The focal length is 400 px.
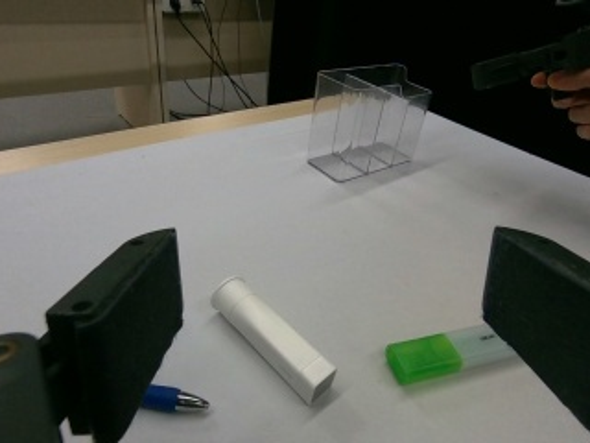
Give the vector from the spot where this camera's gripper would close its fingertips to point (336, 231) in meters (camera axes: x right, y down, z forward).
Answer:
(0.025, 0.002, 0.244)

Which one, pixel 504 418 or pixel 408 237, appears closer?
pixel 504 418

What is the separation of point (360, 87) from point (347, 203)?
121 millimetres

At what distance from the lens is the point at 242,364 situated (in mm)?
237

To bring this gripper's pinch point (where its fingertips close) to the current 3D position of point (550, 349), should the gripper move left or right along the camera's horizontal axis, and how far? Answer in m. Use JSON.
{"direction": "right", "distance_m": 0.041}

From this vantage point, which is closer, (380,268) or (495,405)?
(495,405)

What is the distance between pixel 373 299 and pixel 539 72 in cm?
28.9

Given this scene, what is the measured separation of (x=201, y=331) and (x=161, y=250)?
19.2 cm

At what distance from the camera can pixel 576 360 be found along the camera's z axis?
7.5 centimetres

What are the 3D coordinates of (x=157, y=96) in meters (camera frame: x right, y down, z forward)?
(-0.582, -0.528, 1.704)

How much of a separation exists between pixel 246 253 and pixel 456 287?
168 millimetres

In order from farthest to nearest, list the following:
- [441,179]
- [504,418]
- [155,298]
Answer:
[441,179], [504,418], [155,298]

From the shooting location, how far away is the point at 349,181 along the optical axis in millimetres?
435

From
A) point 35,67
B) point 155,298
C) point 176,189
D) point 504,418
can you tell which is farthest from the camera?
point 35,67

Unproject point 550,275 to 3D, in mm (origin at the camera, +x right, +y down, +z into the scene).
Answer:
(52, 11, 80)

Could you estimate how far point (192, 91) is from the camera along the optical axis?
2.183m

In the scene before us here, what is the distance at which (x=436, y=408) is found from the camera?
22.5 centimetres

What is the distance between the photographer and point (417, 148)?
1.733 ft

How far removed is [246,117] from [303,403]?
476 mm

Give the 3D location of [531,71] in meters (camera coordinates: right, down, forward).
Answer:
(0.220, -0.139, 0.365)

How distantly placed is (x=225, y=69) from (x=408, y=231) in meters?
1.620

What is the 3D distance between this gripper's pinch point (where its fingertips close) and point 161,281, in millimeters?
52

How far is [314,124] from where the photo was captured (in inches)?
16.86

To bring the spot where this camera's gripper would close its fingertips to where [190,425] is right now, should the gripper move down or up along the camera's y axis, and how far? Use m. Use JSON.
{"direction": "down", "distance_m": 0.097}

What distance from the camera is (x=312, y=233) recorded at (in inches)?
13.79

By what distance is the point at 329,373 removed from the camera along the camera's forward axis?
0.707 ft

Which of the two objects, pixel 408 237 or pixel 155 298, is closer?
pixel 155 298
